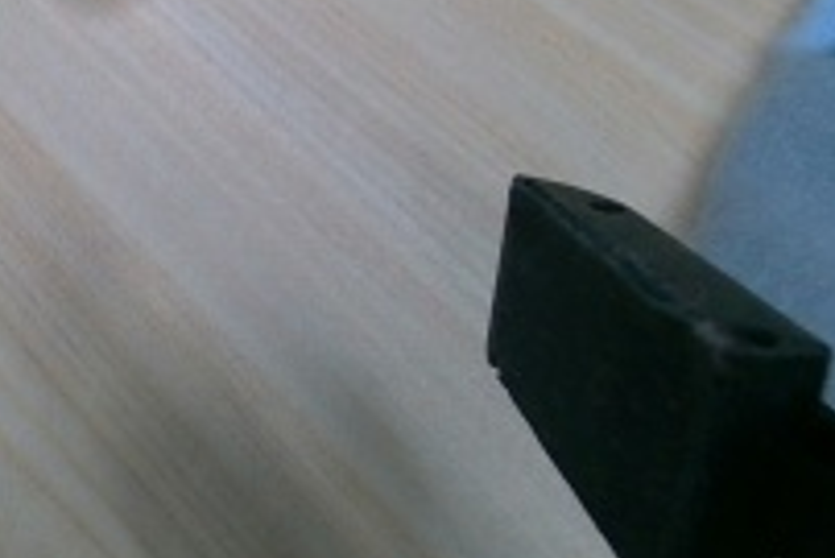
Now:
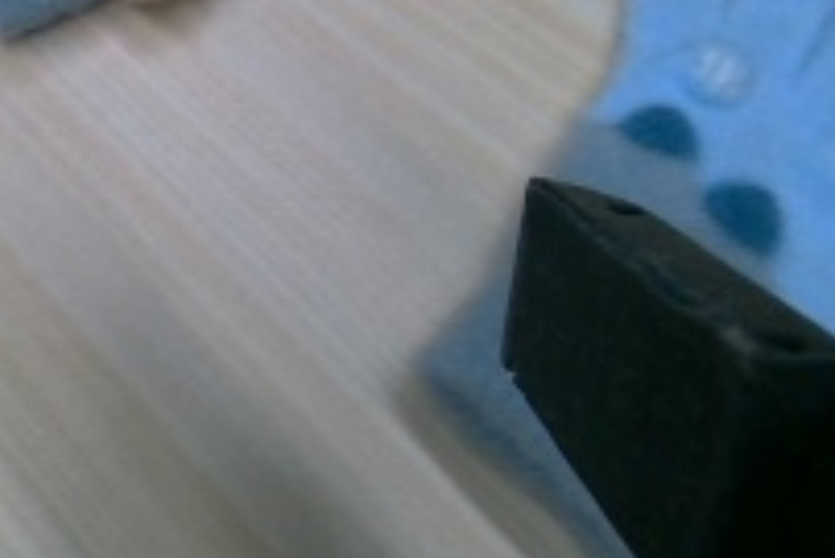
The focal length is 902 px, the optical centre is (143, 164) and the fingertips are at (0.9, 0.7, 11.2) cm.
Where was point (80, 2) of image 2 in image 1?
out of view
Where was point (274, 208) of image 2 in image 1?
[415, 155]
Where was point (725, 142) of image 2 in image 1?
out of view
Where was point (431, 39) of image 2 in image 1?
out of view
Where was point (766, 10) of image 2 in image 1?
out of view
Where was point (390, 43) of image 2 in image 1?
out of view
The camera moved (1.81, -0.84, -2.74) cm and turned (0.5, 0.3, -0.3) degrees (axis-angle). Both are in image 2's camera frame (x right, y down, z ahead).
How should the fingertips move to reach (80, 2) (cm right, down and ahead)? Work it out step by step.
In image 1: out of view, so can't triangulate
Estimated depth ≈ 18.7 cm
Right of the camera = (x - centre x) × depth / focal length = (80 - 143) × 18.7 / 902 = -1.3 cm
Down from the camera = (y - centre y) × depth / focal length = (2 - 164) × 18.7 / 902 = -3.4 cm
From the fingertips = (right, down, depth) - fingertips = (-1.3, -3.4, 18.7) - (0.9, 0.7, 11.2) = (-2.2, -4.1, 7.5) cm
Between the fingers? no
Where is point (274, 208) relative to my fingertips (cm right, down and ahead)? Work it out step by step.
In image 1: (415, 155)
Lens distortion: small
Without the rotation = (415, 155) rotated by (-0.5, -0.3, 0.3) degrees = (410, 164)
Disparity in x = 410 - 274 = 136 px
Pixels from centre = 410 - 143 = 267 px
Depth = (focal length × move right - pixels from centre × move ahead) / disparity = (902 × 1.81 - 267 × (-2.74)) / 136 = (1632.62 - (-731.58)) / 136 = 2364.2 / 136 = 17.4 cm
Right of the camera = (x - centre x) × depth / focal length = (274 - 143) × 17.4 / 902 = 2.5 cm
Down from the camera = (y - centre y) × depth / focal length = (208 - 164) × 17.4 / 902 = 0.8 cm
From the fingertips = (right, down, depth) - fingertips = (2.5, 0.8, 17.4) - (0.9, 0.7, 11.2) = (1.6, 0.1, 6.2) cm
Between the fingers? no
